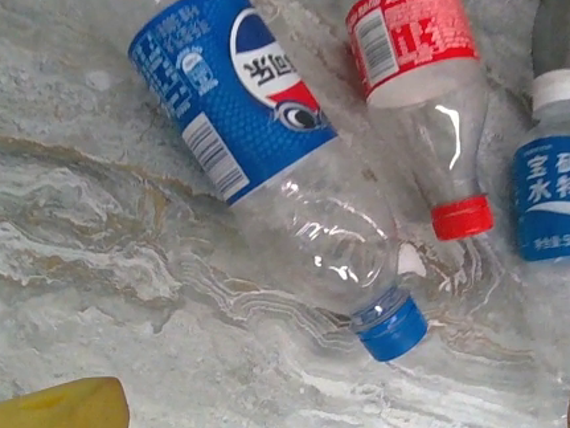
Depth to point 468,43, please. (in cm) 24.7 cm, roughly.
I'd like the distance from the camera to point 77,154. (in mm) It's about 236 mm away.
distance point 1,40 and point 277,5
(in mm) That's roughly 134 mm.
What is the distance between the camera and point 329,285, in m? About 0.220 m.
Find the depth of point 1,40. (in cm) That's 23.5 cm.
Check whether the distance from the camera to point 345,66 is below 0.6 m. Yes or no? yes
